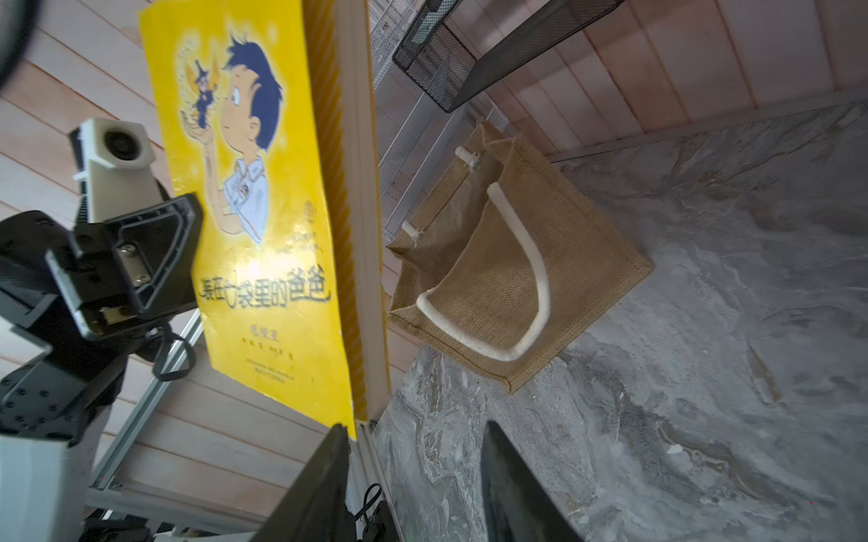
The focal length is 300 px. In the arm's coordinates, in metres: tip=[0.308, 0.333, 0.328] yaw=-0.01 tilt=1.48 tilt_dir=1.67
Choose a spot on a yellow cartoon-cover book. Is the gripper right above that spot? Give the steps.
Yellow cartoon-cover book: pixel (253, 211)
Spot straight below the gripper: below the image
Offset right in the image ≈ -0.031 m
Offset up in the image ≈ 0.092 m
Image right, in the arm's axes = (cos(yaw), sin(yaw)) = (cos(-0.01), sin(-0.01)) = (1.000, -0.010)
Image up, in the arm's axes = (-sin(yaw), cos(yaw)) = (0.010, 1.000)
Move = offset right × image right + offset up × image up = -0.031 × (1.000, -0.010) + 0.092 × (0.010, 1.000) = (-0.030, 0.092) m
New position = tip + move = (0.308, 0.333) + (-0.030, 0.092) = (0.278, 0.425) m
Length of the move = √((-0.030)² + 0.092²) = 0.097 m
Lined up (within 0.02 m)? 0.097 ≥ 0.02, so no
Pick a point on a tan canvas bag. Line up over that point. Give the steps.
Tan canvas bag: pixel (516, 281)
Spot straight below the gripper: below the image
Offset right in the image ≈ -0.023 m
Offset up in the image ≈ 0.248 m
Image right, in the arm's axes = (cos(yaw), sin(yaw)) = (cos(-0.01), sin(-0.01)) = (1.000, -0.010)
Image up, in the arm's axes = (-sin(yaw), cos(yaw)) = (0.010, 1.000)
Move = offset right × image right + offset up × image up = -0.023 × (1.000, -0.010) + 0.248 × (0.010, 1.000) = (-0.021, 0.248) m
New position = tip + move = (0.308, 0.333) + (-0.021, 0.248) = (0.287, 0.581) m
Length of the move = √((-0.021)² + 0.248²) = 0.249 m
Already lined up (within 0.02 m)? 0.249 ≥ 0.02, so no
